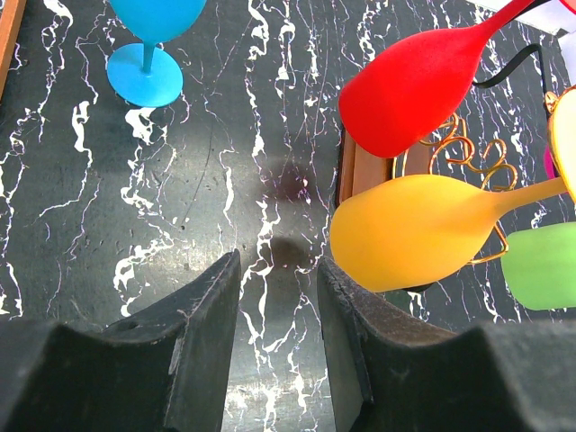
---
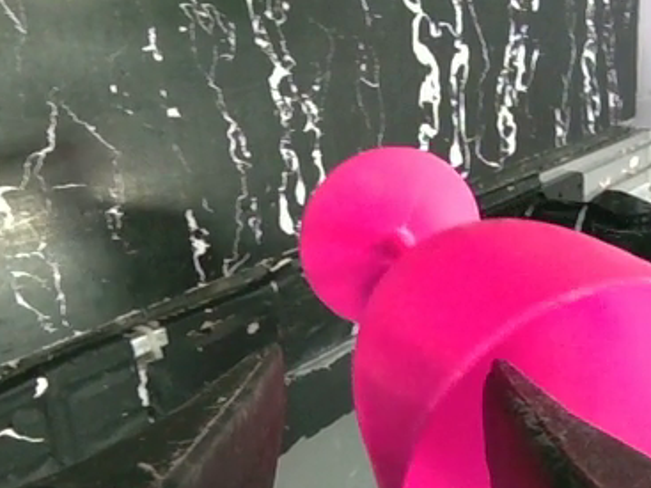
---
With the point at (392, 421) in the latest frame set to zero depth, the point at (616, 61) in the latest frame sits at 599 mm.
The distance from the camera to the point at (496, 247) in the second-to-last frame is 515 mm.
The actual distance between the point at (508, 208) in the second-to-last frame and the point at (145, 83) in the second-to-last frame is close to 339 mm.
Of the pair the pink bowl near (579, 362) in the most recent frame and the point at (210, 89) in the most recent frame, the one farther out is the point at (210, 89) in the most recent frame.
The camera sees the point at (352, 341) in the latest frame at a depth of 497 mm.
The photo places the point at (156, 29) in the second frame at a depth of 362 mm.
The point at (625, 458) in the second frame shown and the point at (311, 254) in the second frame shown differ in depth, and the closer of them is the point at (625, 458) in the second frame shown.
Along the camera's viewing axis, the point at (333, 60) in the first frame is 478 mm out.
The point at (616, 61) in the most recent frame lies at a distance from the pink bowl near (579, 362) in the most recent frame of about 644 mm.
